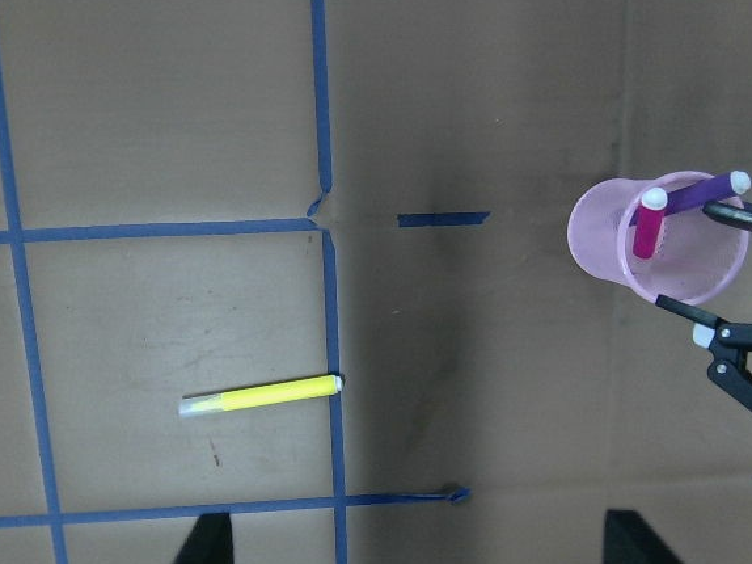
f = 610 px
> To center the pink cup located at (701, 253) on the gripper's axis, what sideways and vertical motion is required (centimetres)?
right: 22.6 and up: 6.1
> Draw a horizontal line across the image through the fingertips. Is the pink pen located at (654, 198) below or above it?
above
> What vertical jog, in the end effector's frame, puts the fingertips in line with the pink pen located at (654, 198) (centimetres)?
up: 9.7
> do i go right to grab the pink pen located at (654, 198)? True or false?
true
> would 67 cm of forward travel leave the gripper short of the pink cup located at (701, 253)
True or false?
false
